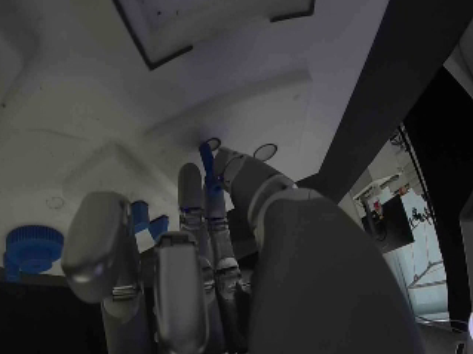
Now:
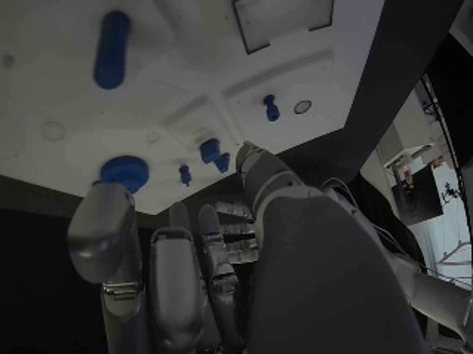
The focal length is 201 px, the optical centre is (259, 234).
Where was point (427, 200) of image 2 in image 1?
[398, 229]
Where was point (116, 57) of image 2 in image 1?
moved
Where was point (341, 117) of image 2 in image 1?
[317, 161]
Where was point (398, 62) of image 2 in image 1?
[390, 92]
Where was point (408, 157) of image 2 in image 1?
[377, 188]
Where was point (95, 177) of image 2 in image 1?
[3, 249]
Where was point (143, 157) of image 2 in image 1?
[52, 226]
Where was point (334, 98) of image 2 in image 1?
[307, 139]
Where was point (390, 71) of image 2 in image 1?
[380, 103]
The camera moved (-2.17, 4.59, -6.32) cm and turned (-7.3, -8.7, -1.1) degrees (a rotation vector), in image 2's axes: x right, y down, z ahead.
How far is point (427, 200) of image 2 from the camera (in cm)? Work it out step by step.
In image 1: (398, 229)
Lens distortion: too large to triangulate
Estimated depth: about 136.7 cm
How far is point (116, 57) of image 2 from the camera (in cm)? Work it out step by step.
In image 1: it moved, so can't triangulate
Estimated depth: about 6.7 cm
